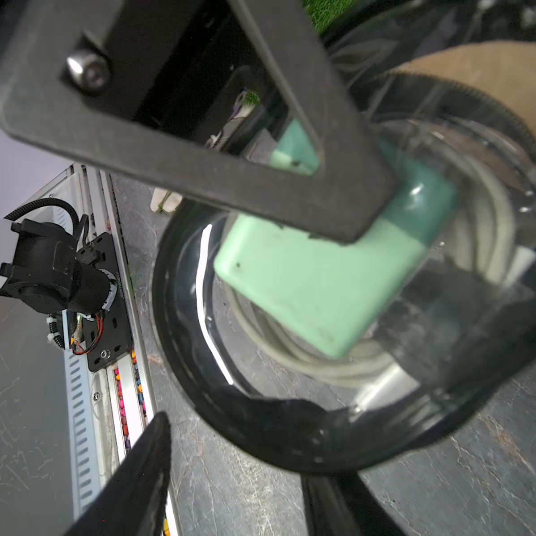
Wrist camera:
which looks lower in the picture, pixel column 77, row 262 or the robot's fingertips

The robot's fingertips

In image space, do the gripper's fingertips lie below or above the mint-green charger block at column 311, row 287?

Below

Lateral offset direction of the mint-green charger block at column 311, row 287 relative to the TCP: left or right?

Right

